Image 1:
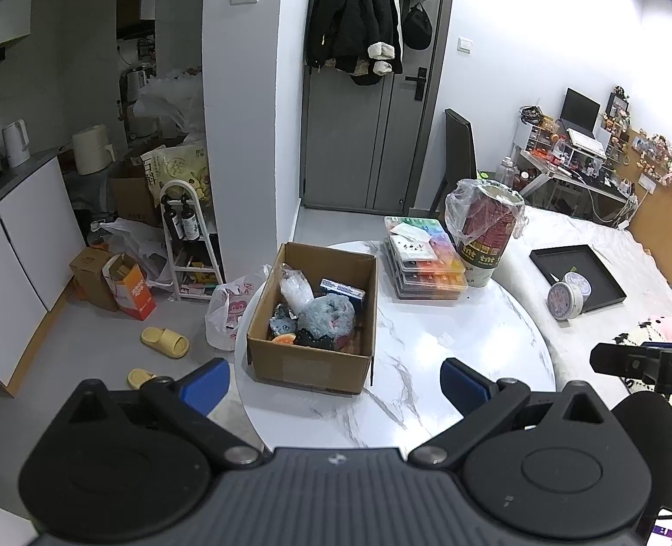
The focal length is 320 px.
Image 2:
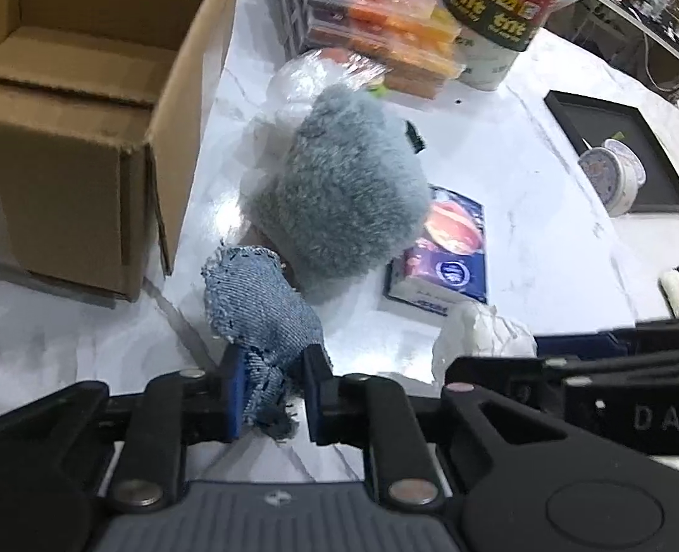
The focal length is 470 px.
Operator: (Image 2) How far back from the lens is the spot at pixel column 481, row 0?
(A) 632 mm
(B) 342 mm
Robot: B
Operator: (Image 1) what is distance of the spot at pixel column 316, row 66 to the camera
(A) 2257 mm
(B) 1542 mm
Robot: B
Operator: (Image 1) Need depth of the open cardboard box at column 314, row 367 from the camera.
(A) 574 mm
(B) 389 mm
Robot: B
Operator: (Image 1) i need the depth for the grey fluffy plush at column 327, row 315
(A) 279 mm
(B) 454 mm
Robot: B
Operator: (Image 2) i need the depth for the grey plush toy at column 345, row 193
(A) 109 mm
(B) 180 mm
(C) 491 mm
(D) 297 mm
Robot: B
